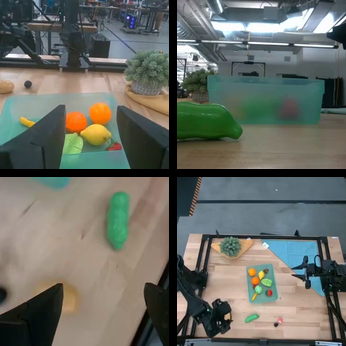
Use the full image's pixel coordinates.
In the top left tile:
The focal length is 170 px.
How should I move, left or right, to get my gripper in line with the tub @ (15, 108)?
left
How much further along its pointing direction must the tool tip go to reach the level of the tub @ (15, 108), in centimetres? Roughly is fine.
about 25 centimetres
